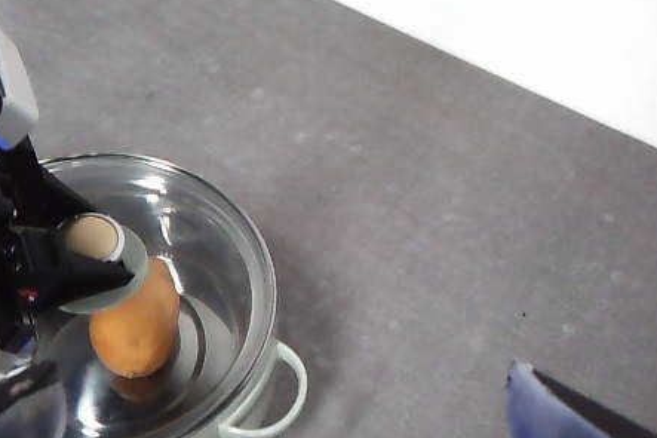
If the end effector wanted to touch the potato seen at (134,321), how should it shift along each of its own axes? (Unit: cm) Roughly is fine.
11 centimeters to the left, 15 centimeters down and 31 centimeters forward.
